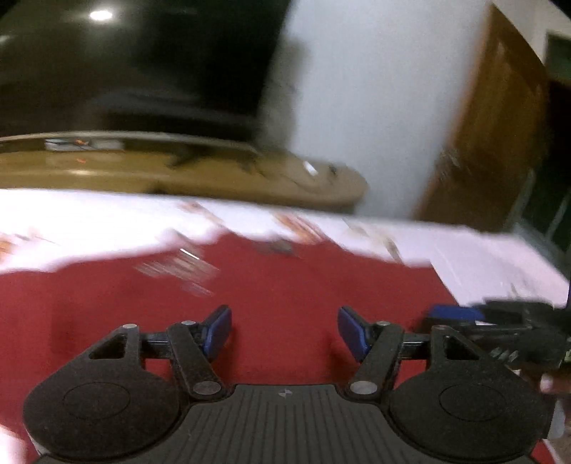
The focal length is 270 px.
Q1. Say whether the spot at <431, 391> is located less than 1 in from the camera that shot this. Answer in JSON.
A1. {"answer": false}

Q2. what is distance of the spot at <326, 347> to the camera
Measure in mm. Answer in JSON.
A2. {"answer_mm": 211}

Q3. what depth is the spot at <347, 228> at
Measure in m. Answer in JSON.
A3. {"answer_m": 0.425}

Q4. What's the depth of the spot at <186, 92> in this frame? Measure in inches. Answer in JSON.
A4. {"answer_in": 23.8}

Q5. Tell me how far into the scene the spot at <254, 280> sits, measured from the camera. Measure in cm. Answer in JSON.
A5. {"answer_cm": 25.4}

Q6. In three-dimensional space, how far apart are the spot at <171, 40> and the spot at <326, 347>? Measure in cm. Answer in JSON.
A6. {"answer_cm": 76.7}

